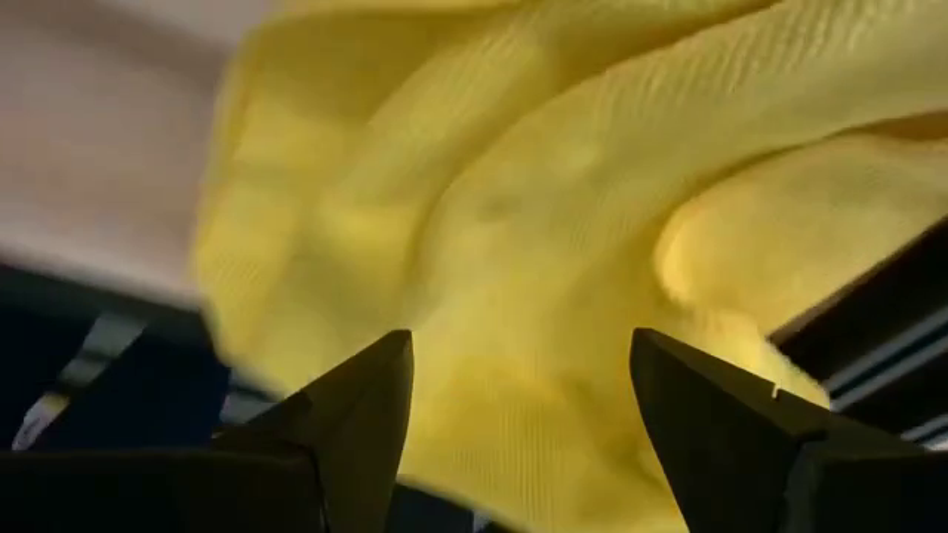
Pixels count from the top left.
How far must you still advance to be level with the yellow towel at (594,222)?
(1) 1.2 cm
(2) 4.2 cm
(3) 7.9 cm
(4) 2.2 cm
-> (2) 4.2 cm
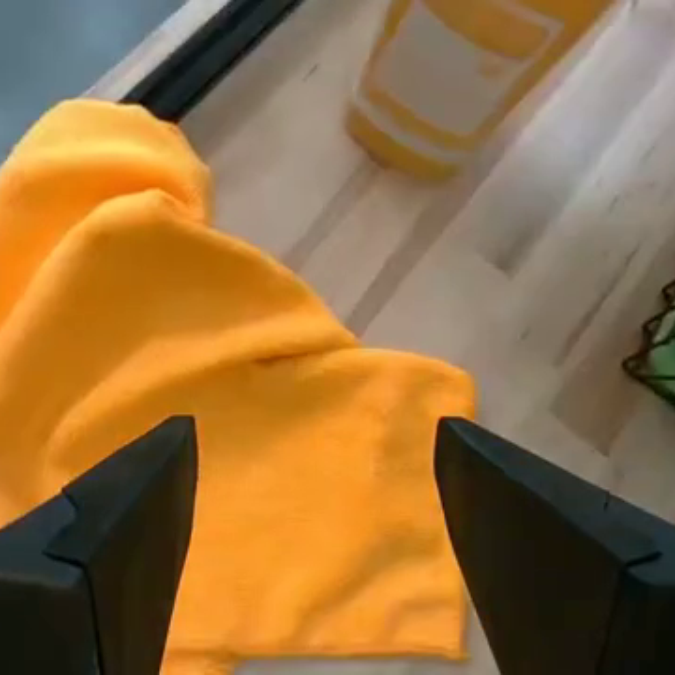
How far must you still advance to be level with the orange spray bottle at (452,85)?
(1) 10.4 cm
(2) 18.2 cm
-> (2) 18.2 cm
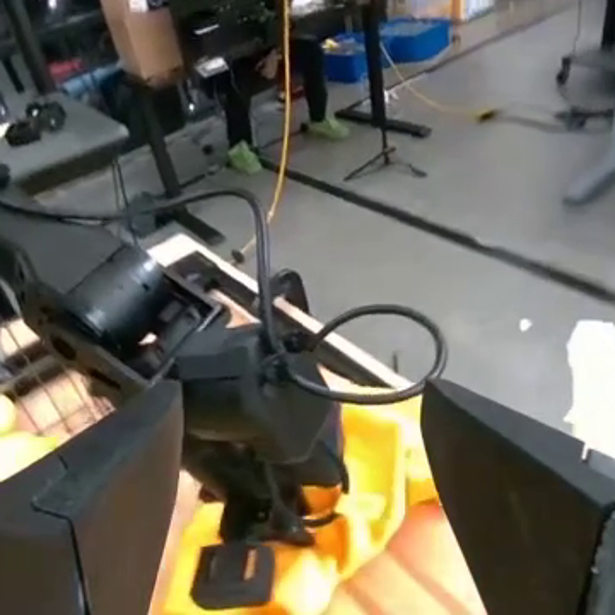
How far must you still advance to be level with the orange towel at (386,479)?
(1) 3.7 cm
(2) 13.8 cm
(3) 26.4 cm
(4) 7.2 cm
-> (3) 26.4 cm
